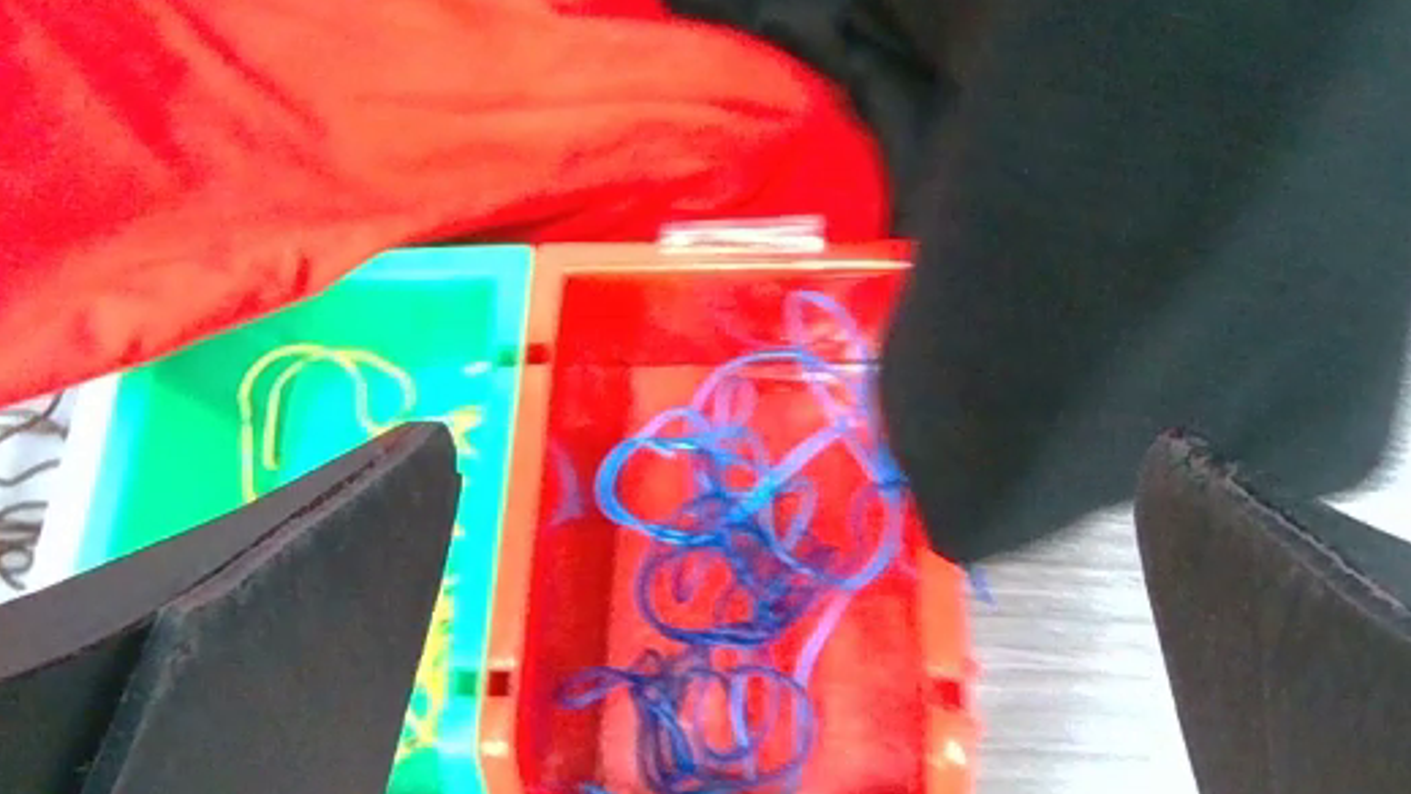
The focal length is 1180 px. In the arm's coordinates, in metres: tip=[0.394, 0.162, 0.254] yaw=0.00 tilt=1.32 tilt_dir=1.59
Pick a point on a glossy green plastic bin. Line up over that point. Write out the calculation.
Glossy green plastic bin: pixel (267, 398)
Where the gripper would land: (880, 698)
Gap right in the picture ≈ -0.200 m
Gap up in the picture ≈ 0.095 m
Picture right, in the arm's axes = (cos(yaw), sin(yaw)) = (cos(0.00), sin(0.00)) = (1.000, 0.000)
Picture up, in the arm's axes = (-sin(yaw), cos(yaw)) = (0.000, 1.000)
Move = gap right · picture right + gap up · picture up = -0.200 · (1.000, 0.000) + 0.095 · (0.000, 1.000) = (-0.200, 0.095) m
Target = tip + move = (0.394, 0.162) + (-0.200, 0.095) = (0.194, 0.257) m
Length of the move = √((-0.200)² + 0.095²) = 0.221 m
Lined up to begin with (within 0.02 m)? 0.221 ≥ 0.02, so no
